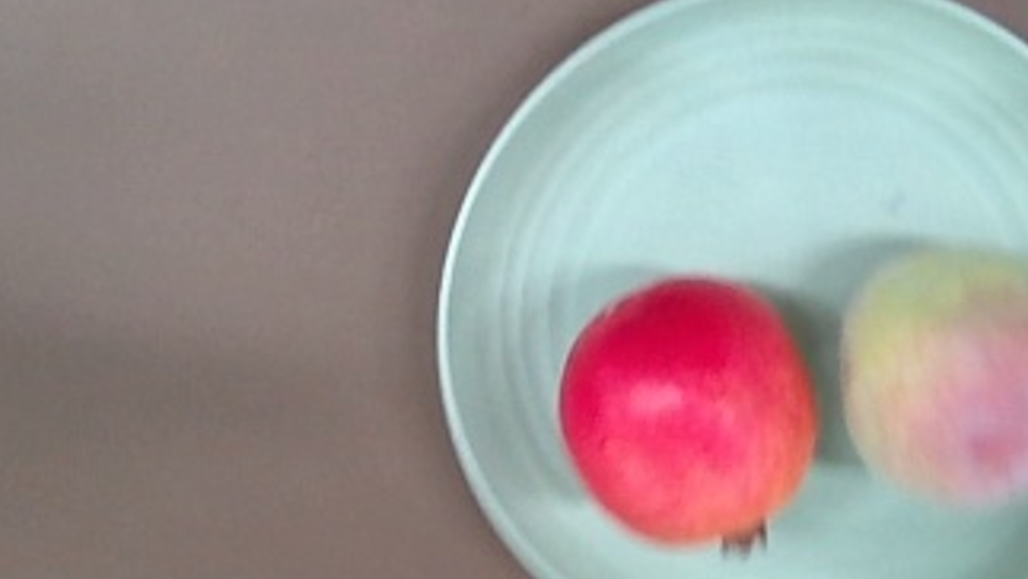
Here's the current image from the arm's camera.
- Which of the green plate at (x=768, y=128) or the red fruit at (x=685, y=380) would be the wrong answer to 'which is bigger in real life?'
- The red fruit.
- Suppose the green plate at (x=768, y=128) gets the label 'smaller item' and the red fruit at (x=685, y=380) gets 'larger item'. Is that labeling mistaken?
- Yes.
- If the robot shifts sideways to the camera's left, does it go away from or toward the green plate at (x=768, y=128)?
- Away from.
